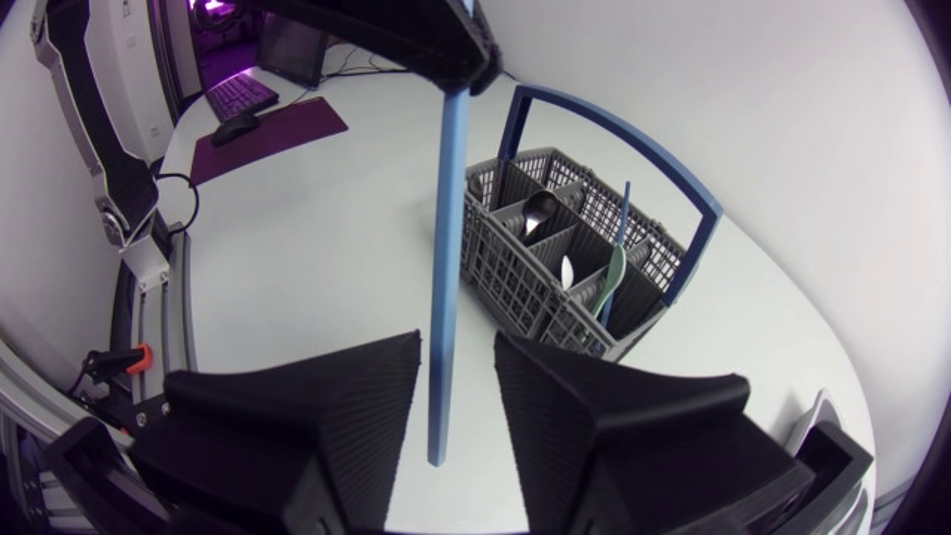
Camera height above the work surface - 30.3 cm
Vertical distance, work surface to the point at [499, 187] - 8.6 cm
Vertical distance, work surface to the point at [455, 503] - 0.0 cm
